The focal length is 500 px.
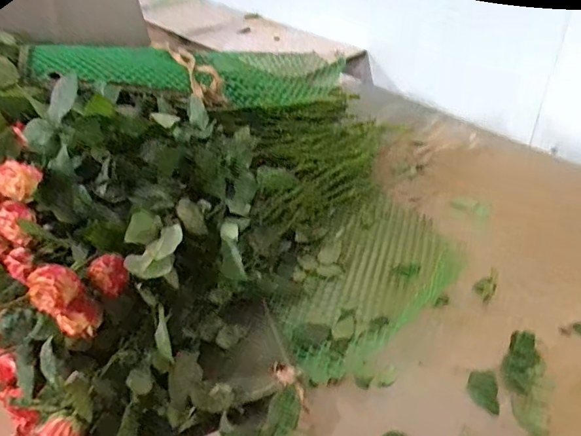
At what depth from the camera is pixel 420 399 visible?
668 millimetres

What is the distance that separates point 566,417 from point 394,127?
0.693 m

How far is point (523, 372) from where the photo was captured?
684 mm

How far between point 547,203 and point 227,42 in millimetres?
1138

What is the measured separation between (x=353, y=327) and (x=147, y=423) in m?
0.317

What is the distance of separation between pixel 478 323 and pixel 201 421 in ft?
1.406

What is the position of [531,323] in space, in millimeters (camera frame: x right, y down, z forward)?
(361, 158, 743)

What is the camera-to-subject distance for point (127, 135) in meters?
0.776

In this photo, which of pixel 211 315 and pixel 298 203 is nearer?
pixel 211 315

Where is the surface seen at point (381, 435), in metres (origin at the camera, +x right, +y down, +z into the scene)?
(0.115, 0.276, 0.629)

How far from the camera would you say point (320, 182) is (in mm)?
944

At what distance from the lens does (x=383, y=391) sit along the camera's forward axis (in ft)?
2.232

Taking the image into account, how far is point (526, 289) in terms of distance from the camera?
793mm

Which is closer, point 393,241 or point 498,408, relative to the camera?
point 498,408

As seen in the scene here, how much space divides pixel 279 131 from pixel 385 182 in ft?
0.788

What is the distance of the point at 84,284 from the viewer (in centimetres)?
57.2

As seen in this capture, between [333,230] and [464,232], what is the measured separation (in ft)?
0.783

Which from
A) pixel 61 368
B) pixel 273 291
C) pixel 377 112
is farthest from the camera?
pixel 377 112

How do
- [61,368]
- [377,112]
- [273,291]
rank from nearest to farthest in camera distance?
[61,368], [273,291], [377,112]

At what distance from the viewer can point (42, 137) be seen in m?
0.661

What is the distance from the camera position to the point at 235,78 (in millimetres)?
974

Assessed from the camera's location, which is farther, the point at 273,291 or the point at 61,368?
the point at 273,291

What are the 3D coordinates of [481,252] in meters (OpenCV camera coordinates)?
(0.334, 0.060, 0.865)
